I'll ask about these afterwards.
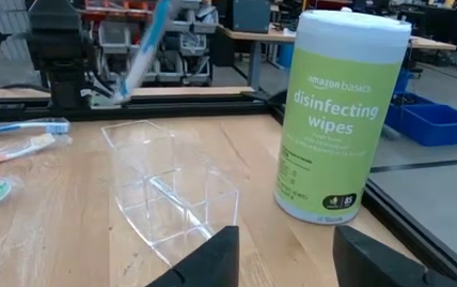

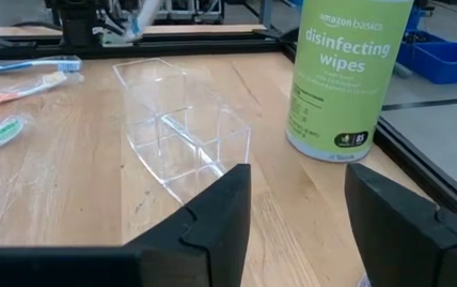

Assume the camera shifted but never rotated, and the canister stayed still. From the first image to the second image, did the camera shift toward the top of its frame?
no

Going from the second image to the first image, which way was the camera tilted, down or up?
up

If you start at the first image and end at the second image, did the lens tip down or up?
down

